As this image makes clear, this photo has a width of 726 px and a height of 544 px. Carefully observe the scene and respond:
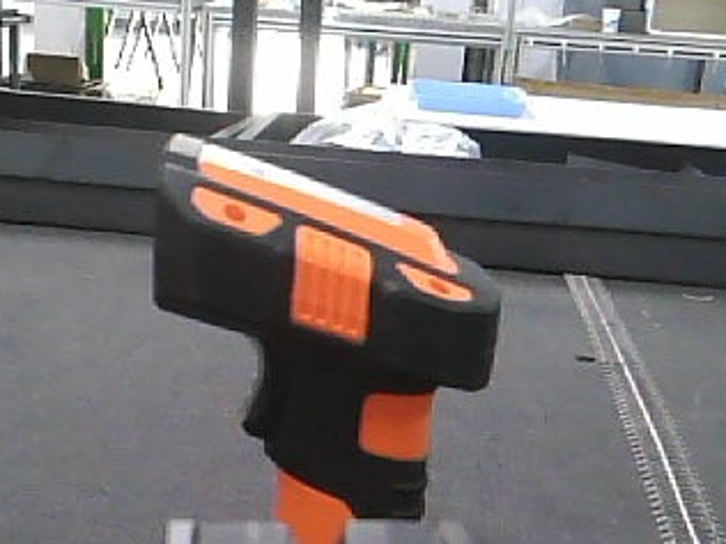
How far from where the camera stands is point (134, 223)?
93.3cm

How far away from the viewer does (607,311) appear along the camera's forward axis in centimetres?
81.7

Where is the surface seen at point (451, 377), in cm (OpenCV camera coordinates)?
(2.4, 2.9, 30.4)

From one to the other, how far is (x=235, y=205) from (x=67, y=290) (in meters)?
0.513

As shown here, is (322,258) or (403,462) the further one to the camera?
(403,462)

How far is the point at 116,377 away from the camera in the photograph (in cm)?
62.2

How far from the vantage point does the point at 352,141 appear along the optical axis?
65.13 inches

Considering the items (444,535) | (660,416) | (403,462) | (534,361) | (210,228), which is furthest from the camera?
(534,361)

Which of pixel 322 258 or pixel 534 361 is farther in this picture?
pixel 534 361

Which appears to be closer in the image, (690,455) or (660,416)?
(690,455)

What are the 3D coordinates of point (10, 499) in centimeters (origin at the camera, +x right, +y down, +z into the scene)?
(-15.2, 9.8, 48.0)

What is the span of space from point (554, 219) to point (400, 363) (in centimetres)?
62.3

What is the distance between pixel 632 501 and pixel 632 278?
40.3 centimetres

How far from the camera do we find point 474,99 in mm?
2179

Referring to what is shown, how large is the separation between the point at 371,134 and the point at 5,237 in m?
0.836

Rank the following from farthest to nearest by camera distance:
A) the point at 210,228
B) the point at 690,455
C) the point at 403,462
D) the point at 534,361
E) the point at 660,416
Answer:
1. the point at 534,361
2. the point at 660,416
3. the point at 690,455
4. the point at 403,462
5. the point at 210,228

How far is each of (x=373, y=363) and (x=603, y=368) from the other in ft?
1.396

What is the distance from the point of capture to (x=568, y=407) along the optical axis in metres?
0.634

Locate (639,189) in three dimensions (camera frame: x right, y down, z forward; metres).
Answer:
(0.214, -0.064, 0.894)

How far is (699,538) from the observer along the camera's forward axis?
49.9cm

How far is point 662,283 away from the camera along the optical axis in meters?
0.904

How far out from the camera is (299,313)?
0.291m

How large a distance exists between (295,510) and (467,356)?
71 millimetres
